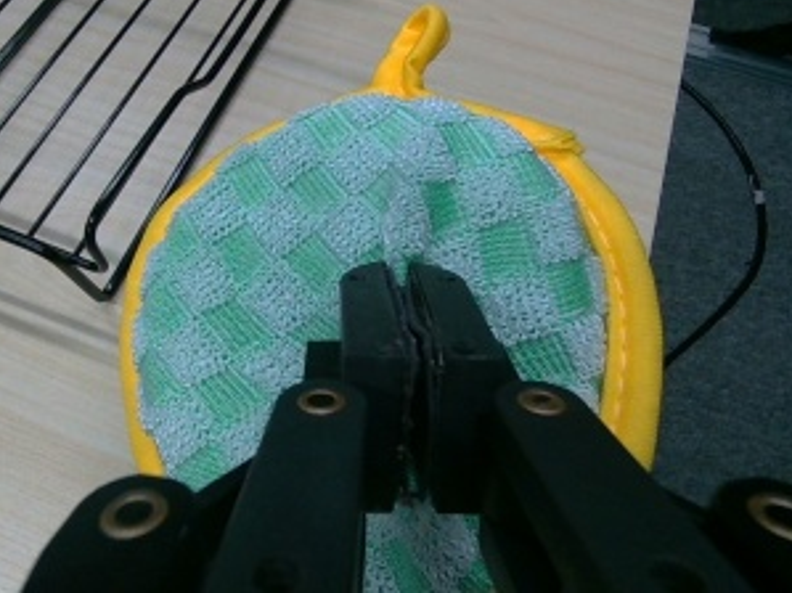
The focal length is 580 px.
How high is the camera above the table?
20.0 centimetres

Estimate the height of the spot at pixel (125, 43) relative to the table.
0.0 centimetres

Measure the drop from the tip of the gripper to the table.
9.5 centimetres

